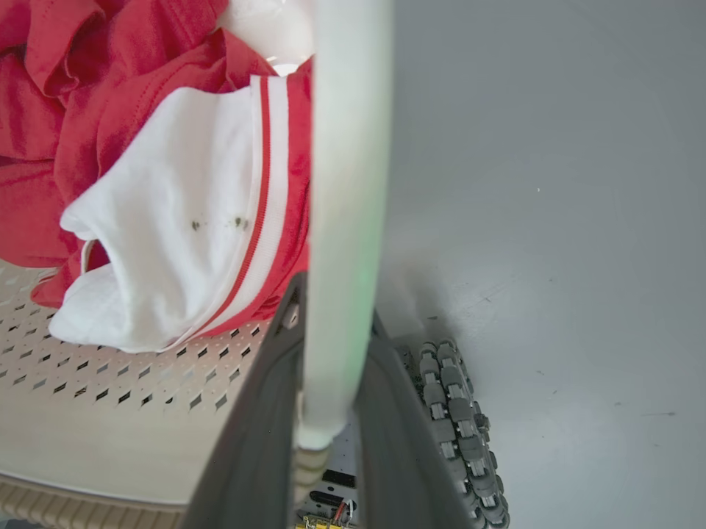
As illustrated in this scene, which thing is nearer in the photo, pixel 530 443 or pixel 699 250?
pixel 699 250

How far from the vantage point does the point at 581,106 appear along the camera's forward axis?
39.4cm

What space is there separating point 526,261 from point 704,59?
0.854ft

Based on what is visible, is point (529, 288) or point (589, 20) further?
point (529, 288)

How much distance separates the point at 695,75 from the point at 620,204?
0.461 ft

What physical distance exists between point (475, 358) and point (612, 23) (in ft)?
1.32

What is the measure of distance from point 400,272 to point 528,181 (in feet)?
0.59

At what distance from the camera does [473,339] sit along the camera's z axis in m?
0.50

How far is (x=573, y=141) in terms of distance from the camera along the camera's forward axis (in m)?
0.41

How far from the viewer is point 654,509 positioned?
54.5cm

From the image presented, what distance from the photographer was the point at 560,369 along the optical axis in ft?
1.63

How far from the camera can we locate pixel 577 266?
44.9 cm

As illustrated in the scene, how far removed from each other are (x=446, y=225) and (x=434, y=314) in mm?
121

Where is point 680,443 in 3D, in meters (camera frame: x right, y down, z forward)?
(0.443, 0.242, 0.509)

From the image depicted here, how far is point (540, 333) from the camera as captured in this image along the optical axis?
1.585ft

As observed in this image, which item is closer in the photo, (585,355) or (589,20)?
(589,20)

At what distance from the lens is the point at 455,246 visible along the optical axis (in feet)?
1.51

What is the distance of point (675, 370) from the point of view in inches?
18.71

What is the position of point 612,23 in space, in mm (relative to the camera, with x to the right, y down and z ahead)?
(257, -239, 367)

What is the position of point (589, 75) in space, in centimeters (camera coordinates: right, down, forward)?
(24.2, -19.4, 38.4)

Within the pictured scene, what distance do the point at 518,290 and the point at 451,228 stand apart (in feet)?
0.38
